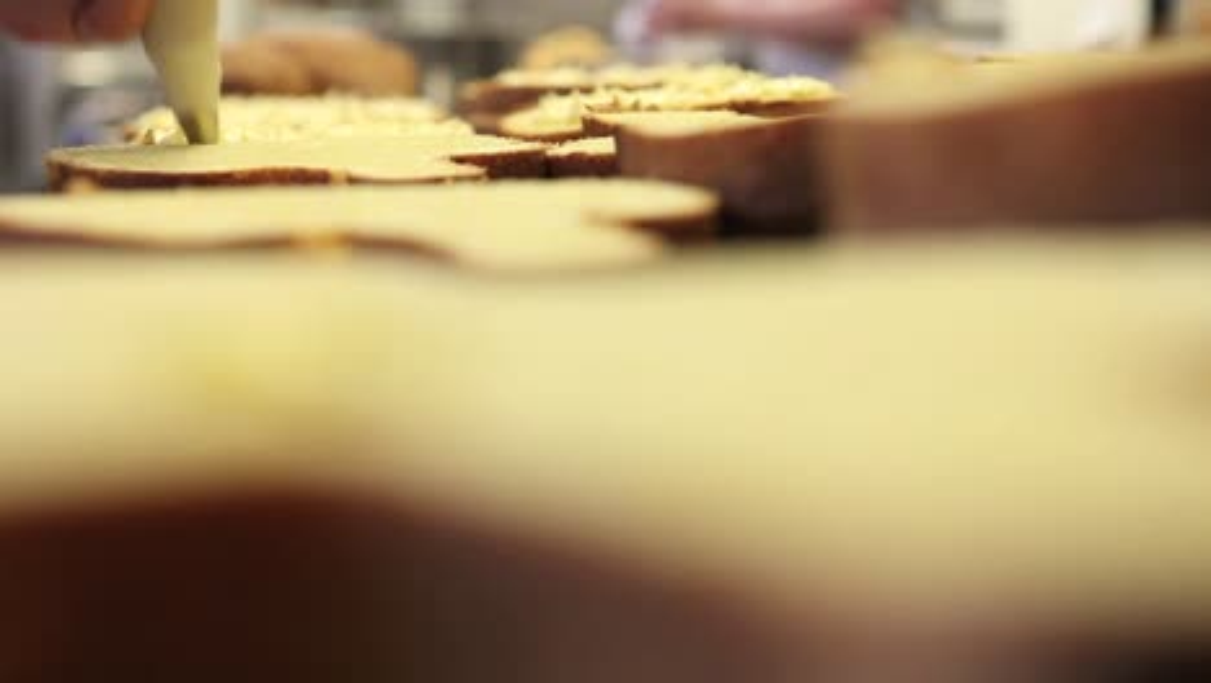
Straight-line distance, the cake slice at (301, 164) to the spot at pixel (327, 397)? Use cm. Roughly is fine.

~50 cm.

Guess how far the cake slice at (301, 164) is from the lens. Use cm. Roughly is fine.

~119 cm.

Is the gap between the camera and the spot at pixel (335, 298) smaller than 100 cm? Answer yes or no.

Yes.

